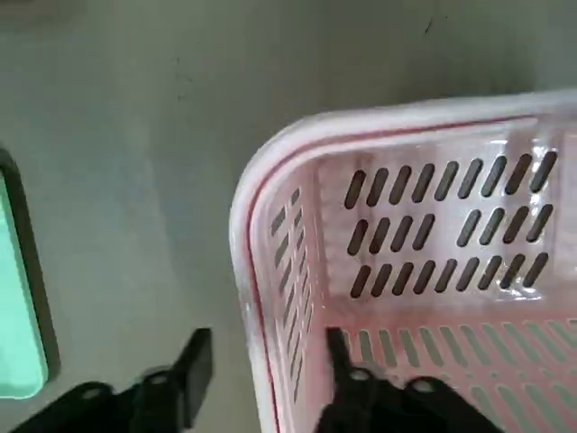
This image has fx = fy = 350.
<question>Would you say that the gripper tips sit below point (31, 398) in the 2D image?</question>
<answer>no</answer>
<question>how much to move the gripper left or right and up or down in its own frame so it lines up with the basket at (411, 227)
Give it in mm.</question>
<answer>right by 109 mm, up by 31 mm</answer>
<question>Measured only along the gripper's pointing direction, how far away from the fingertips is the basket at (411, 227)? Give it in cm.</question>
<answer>~13.9 cm</answer>
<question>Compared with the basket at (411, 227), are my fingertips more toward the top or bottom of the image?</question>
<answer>bottom</answer>
